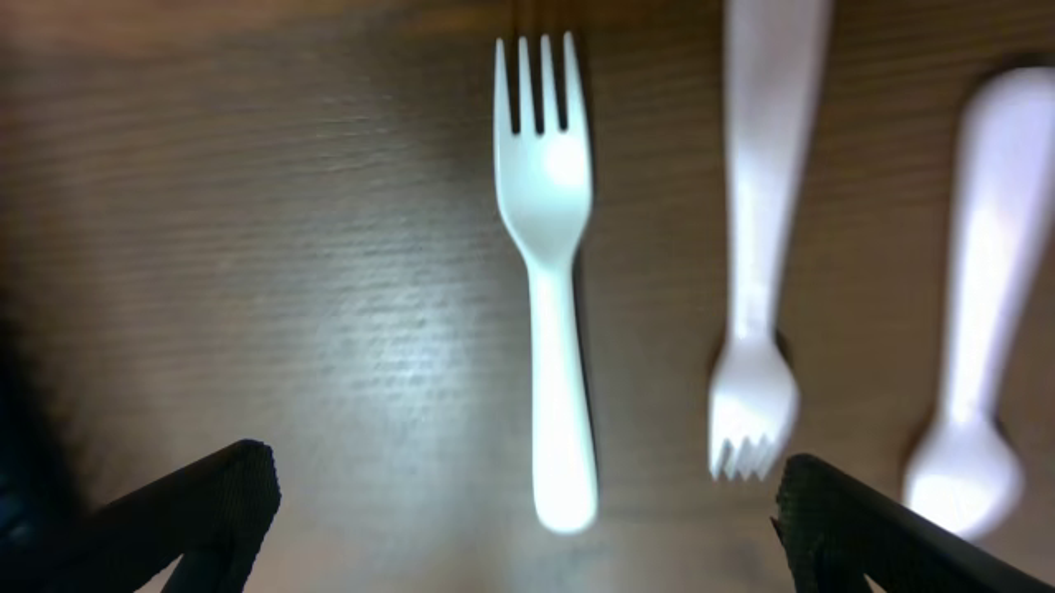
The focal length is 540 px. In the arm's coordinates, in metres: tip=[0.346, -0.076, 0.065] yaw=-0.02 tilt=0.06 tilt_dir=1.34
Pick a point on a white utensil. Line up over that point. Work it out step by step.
White utensil: at (965, 471)
Spot straight below the gripper: (520, 315)
Offset right in the picture: about 0.150 m
Offset up in the picture: about -0.053 m
Picture right, in the arm's axes = (cos(yaw), sin(yaw)) = (cos(-0.02), sin(-0.02)) = (1.000, -0.020)
Picture up, in the arm's axes = (-sin(yaw), cos(yaw)) = (0.020, 1.000)
Move = offset right * picture right + offset up * picture up = 0.150 * (1.000, -0.020) + (-0.053) * (0.020, 1.000) = (0.149, -0.056) m
Goal = tip + move = (0.346, -0.076) + (0.149, -0.056) = (0.495, -0.132) m
Distance to move = sqrt(0.149^2 + (-0.056)^2) = 0.159 m
Lined up already (within 0.02 m)? 0.159 >= 0.02, so no
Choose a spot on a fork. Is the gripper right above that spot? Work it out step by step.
Fork: at (544, 183)
Spot straight below the gripper: (520, 315)
Offset right in the picture: about 0.006 m
Offset up in the picture: about 0.041 m
Picture right, in the arm's axes = (cos(yaw), sin(yaw)) = (cos(-0.02), sin(-0.02)) = (1.000, -0.020)
Picture up, in the arm's axes = (-sin(yaw), cos(yaw)) = (0.020, 1.000)
Move = offset right * picture right + offset up * picture up = 0.006 * (1.000, -0.020) + 0.041 * (0.020, 1.000) = (0.007, 0.041) m
Goal = tip + move = (0.346, -0.076) + (0.007, 0.041) = (0.353, -0.035) m
Distance to move = sqrt(0.007^2 + 0.041^2) = 0.042 m
Lined up (within 0.02 m)? 0.042 >= 0.02, so no
